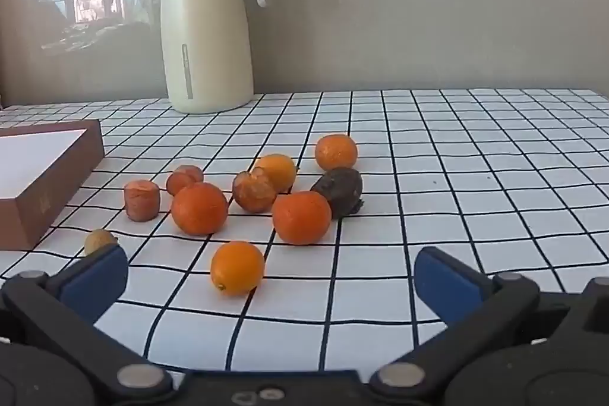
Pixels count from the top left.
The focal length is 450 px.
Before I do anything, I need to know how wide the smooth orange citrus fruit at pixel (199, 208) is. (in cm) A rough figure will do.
~4 centimeters.
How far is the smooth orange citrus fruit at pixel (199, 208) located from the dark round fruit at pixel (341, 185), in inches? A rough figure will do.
~4 inches.
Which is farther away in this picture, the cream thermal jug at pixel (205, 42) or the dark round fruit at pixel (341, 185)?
The cream thermal jug.
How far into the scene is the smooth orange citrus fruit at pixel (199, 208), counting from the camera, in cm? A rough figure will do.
~31 centimeters.
